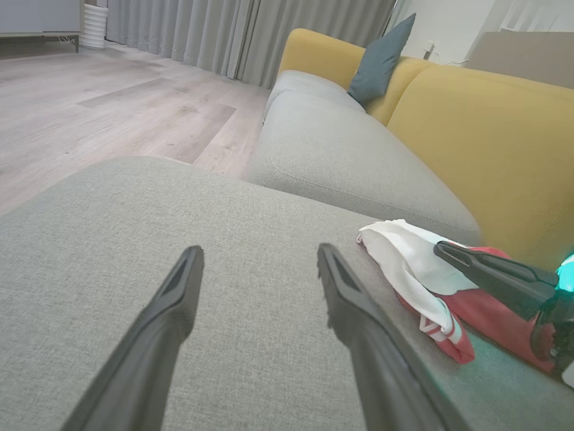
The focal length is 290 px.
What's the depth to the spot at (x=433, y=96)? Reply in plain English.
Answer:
Around 4.1 feet.
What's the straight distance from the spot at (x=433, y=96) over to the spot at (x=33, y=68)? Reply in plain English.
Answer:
approx 7.5 feet
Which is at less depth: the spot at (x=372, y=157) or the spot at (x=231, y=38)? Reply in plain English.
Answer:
The spot at (x=372, y=157), it seems.
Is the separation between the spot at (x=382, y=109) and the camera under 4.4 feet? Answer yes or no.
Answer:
No
